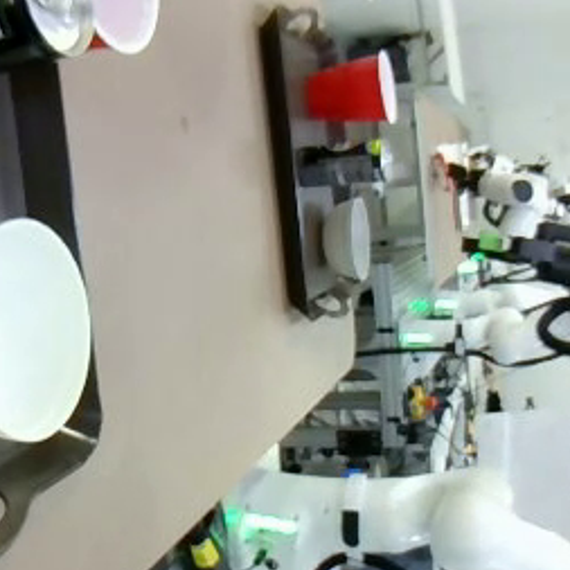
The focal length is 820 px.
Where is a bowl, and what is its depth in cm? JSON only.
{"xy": [7, 325], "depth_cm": 39.5}
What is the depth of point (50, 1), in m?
0.315
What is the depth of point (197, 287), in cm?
73.8
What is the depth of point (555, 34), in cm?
427.3
